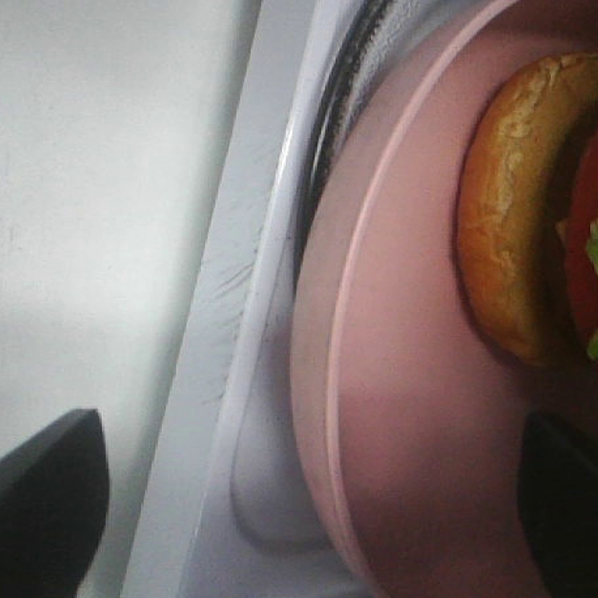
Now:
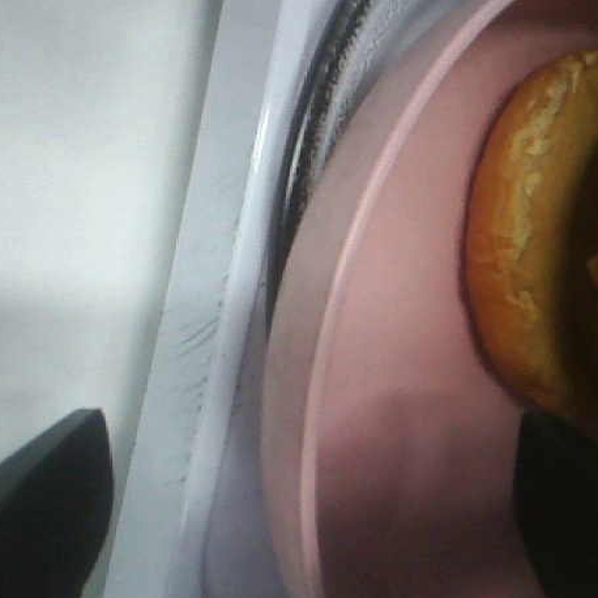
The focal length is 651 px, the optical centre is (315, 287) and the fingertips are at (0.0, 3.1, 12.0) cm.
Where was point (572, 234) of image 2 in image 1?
[546, 205]
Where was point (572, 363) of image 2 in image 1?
[542, 316]
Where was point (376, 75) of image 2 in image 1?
[389, 67]
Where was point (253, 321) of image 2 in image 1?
[283, 268]
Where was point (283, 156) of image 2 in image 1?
[313, 130]
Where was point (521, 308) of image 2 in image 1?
[502, 265]
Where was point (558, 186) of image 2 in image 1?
[535, 164]
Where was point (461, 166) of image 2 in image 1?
[456, 147]
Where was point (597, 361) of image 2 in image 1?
[563, 314]
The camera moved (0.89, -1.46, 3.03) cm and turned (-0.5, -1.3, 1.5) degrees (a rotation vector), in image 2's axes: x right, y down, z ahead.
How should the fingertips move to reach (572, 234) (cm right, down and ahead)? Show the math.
In image 1: (546, 205)
Lens distortion: small
Without the rotation = (546, 205) rotated by (0.5, 1.3, -1.5) degrees = (561, 192)
Shift in y = 192 - 234 = -42 px
Pixels from centre = 192 - 287 = -95 px
Depth = (focal length * move down - pixels from centre * move ahead) / shift = (651 * (-1.46) - (-95) * 3.03) / (-42) = (-950.46 - (-287.85)) / (-42) = -662.61 / (-42) = 15.8 cm
Right of the camera = (x - centre x) * depth / focal length = (572 - 315) * 15.8 / 651 = 6.2 cm
Down from the camera = (y - centre y) * depth / focal length = (234 - 287) * 15.8 / 651 = -1.3 cm
From the fingertips = (right, down, depth) - fingertips = (6.2, -1.3, 15.8) - (0.0, 3.1, 12.0) = (6.2, -4.4, 3.8) cm
Would the fingertips close on that exact spot? no
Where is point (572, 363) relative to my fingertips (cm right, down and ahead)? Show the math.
In image 1: (542, 316)
Lens distortion: small
Without the rotation = (542, 316) rotated by (0.5, 1.3, -1.5) degrees = (559, 304)
Shift in y = 304 - 363 = -59 px
Pixels from centre = 304 - 287 = 17 px
Depth = (focal length * move down - pixels from centre * move ahead) / shift = (651 * (-1.46) - 17 * 3.03) / (-59) = (-950.46 - 51.51) / (-59) = -1001.97 / (-59) = 17.0 cm
Right of the camera = (x - centre x) * depth / focal length = (572 - 315) * 17.0 / 651 = 6.7 cm
Down from the camera = (y - centre y) * depth / focal length = (363 - 287) * 17.0 / 651 = 2.0 cm
From the fingertips = (right, down, depth) - fingertips = (6.7, 2.0, 17.0) - (0.0, 3.1, 12.0) = (6.7, -1.1, 5.0) cm
Would the fingertips close on that exact spot? no
